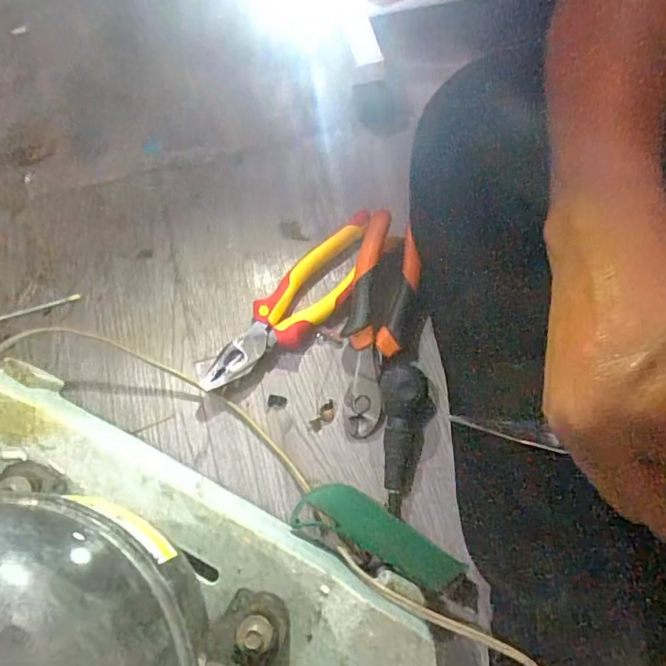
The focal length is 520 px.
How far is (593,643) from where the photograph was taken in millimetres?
328

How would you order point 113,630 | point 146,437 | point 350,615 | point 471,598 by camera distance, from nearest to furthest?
point 113,630 < point 350,615 < point 471,598 < point 146,437

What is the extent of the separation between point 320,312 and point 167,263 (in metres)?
0.152

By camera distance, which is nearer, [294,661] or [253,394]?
[294,661]

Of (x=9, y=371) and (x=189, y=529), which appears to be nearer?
(x=189, y=529)

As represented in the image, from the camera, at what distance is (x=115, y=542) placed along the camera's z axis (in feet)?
0.732

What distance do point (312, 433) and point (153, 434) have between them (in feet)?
0.419

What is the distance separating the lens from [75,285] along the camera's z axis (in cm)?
47.1

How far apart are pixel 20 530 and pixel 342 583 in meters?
0.192

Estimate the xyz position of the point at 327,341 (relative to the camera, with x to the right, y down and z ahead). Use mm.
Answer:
(-4, 6, 439)

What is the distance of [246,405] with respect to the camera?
1.416ft

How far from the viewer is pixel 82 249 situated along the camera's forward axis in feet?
1.591

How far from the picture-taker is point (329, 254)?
43.7 cm

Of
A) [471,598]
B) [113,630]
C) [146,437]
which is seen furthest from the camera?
[146,437]

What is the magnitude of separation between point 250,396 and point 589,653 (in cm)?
29.7

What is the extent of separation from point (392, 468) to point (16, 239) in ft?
1.261

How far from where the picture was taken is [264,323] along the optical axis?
16.81 inches

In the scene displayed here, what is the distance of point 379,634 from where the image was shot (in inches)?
12.14

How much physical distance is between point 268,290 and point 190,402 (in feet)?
0.369

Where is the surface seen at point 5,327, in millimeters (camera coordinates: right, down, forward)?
(-269, -5, 454)

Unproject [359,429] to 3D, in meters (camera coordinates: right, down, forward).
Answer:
(0.022, 0.078, 0.422)

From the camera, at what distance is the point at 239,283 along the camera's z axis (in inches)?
18.12

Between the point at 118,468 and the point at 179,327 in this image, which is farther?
the point at 179,327
